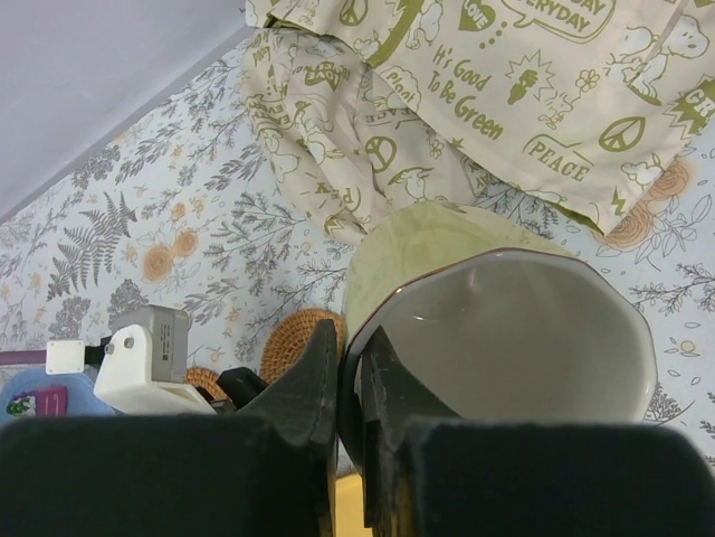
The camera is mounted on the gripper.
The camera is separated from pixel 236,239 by 47 centimeters.
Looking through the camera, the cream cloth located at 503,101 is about 34 centimeters away.
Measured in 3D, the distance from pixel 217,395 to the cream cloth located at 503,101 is 28 centimeters.
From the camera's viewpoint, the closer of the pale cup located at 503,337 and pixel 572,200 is the pale cup located at 503,337.
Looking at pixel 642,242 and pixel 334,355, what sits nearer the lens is pixel 334,355.
